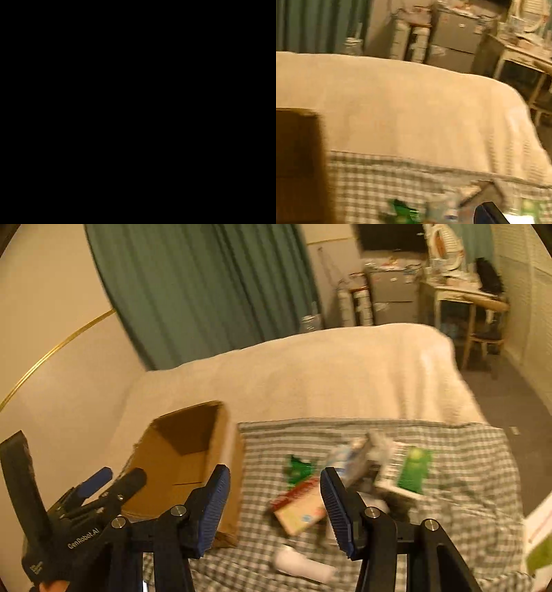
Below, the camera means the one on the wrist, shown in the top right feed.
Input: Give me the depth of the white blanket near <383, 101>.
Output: 0.584 m
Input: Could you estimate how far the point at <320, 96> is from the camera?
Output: 0.550 m
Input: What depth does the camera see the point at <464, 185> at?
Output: 0.497 m
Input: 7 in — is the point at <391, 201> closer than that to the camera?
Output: No
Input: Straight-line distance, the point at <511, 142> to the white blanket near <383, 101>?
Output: 0.346 m
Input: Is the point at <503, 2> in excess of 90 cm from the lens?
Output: Yes
